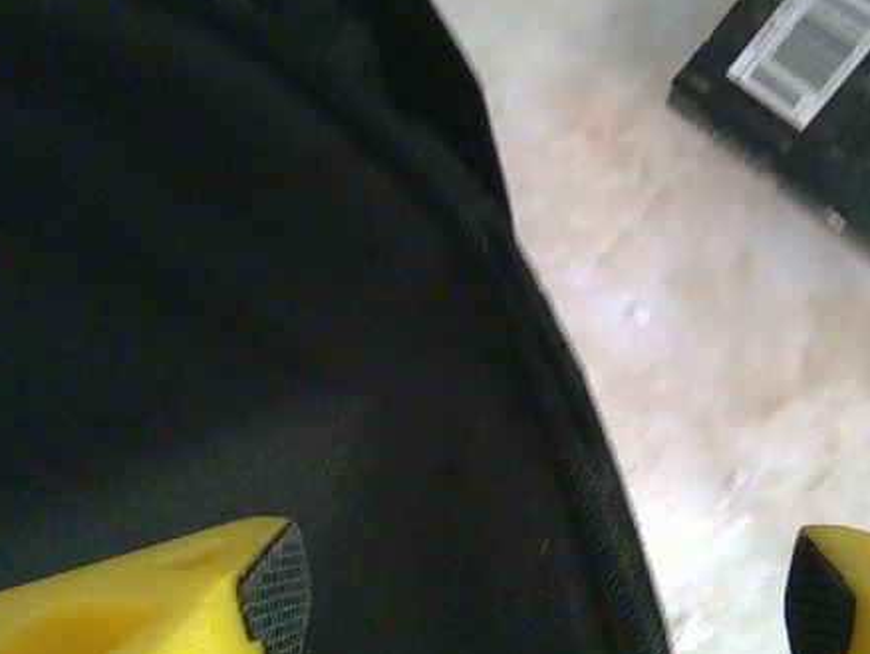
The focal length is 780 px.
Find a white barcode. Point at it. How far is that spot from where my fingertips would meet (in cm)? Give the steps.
Where the fingertips would meet: at (547, 560), depth ≈ 9.4 cm
White barcode: at (825, 24), depth ≈ 22.2 cm
Ahead = object depth - fingertip depth = 22.2 - 9.4 = 12.8 cm
Right of the fingertips ≈ 8.0 cm
Down from the fingertips ≈ -10.6 cm
Distance = √(ahead² + right² + down²) = √(12.8² + 8.0² + (-10.6)²) = 18.4 cm
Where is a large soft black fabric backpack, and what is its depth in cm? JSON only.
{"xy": [225, 283], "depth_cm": 21.8}
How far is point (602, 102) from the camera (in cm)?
28.3
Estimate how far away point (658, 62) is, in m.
0.293
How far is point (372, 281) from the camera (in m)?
0.221
